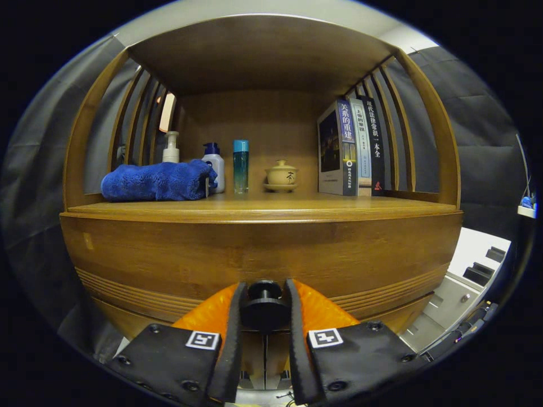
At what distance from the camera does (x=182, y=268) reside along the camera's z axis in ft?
0.465

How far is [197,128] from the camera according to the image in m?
0.492

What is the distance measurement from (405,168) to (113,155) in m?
0.564

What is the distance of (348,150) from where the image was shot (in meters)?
0.352

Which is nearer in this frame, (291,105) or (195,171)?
(195,171)

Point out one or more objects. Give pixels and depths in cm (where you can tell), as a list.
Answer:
- slim teal bottle (240, 167): 44.1 cm
- countertop (329, 208)
- wooden cabinet (86, 147)
- dark blue cap (211, 148): 43.3 cm
- rolled blue towel (156, 181): 21.6 cm
- round dark knob (264, 302): 10.4 cm

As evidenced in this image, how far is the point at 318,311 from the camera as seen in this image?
91 mm

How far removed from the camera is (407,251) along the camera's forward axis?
0.155 metres

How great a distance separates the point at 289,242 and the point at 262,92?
56.6 centimetres

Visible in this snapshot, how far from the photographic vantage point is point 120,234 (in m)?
0.136

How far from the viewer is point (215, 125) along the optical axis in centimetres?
49.6

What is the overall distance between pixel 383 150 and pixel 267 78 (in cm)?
39.0

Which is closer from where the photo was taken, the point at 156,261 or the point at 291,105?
the point at 156,261

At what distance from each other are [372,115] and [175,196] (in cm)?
44.5

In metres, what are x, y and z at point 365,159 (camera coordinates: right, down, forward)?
(0.201, -0.110, 0.350)

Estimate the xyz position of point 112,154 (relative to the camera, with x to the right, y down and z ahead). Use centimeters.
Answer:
(-28.7, -10.9, 23.2)

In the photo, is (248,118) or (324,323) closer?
(324,323)

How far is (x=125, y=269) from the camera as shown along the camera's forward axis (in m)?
0.138
